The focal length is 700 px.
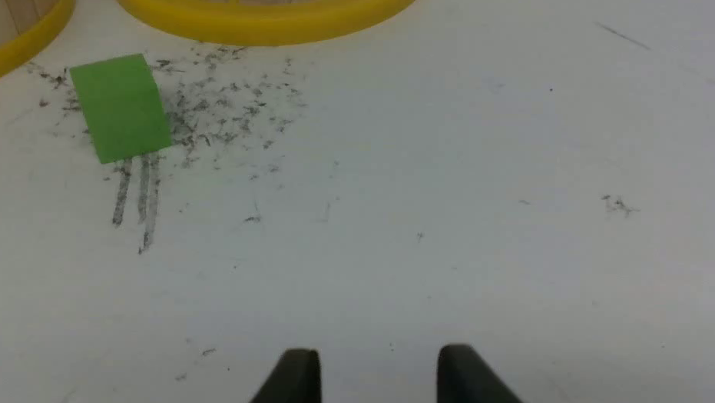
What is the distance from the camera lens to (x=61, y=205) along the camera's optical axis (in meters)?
0.313

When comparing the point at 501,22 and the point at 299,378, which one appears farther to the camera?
the point at 501,22

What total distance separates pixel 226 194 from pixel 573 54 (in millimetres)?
223

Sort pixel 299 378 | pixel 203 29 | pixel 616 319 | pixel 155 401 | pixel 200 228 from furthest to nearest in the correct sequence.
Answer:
pixel 203 29
pixel 200 228
pixel 616 319
pixel 155 401
pixel 299 378

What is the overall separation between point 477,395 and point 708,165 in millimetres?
288

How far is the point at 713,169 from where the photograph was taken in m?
0.334

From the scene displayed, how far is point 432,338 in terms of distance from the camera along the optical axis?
0.260 m

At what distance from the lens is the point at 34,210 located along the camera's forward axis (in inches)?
12.20

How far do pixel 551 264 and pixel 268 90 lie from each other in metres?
0.182

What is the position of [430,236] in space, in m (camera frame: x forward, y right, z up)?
(0.300, 0.031, -0.015)

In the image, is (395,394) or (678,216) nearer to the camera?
(395,394)

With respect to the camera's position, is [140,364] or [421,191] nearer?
[140,364]

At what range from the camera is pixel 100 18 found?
44.0cm

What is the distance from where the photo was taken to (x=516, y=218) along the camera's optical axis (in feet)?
1.012

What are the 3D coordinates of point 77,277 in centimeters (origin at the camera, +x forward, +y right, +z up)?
(28.1, -11.3, -3.1)

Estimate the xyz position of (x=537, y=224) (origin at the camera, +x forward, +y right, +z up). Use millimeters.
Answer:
(305, 78, -10)

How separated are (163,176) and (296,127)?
0.237 feet

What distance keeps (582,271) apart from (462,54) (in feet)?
0.564

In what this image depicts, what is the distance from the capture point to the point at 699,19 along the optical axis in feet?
1.449

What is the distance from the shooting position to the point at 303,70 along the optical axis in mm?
398

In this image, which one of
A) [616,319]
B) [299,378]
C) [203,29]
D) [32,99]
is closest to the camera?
[299,378]

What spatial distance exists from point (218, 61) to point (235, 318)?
18.9cm

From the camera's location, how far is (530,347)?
25.8 cm
